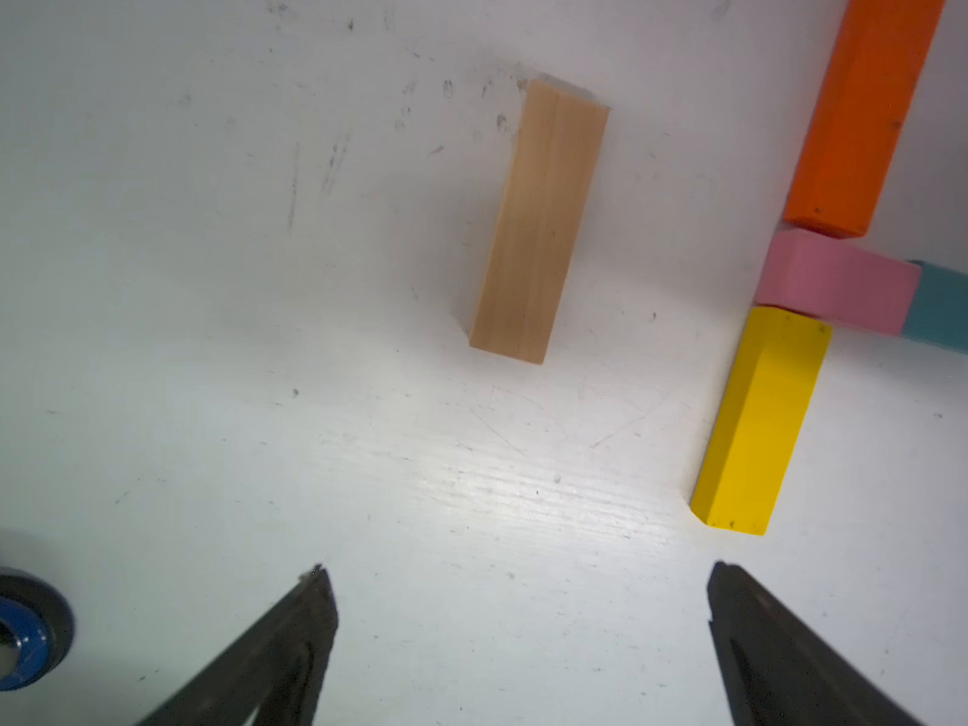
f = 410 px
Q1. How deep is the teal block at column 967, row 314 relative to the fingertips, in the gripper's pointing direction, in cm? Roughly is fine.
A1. Roughly 10 centimeters.

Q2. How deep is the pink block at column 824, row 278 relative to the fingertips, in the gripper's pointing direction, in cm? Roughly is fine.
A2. Roughly 9 centimeters.

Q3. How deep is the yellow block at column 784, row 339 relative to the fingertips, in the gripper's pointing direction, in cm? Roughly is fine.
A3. Roughly 8 centimeters.

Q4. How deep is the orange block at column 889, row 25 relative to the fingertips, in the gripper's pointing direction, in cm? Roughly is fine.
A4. Roughly 12 centimeters.

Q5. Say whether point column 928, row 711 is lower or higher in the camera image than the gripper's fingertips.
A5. Lower.

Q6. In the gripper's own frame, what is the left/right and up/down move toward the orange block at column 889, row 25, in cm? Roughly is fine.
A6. 13 centimeters to the right, then 12 centimeters up.

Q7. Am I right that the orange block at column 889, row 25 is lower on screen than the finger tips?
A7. No.

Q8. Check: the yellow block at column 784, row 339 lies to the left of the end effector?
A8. No.

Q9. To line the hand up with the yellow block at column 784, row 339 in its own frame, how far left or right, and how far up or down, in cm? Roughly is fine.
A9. 10 centimeters to the right, then 2 centimeters up.

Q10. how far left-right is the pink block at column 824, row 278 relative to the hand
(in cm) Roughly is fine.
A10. 11 centimeters to the right.

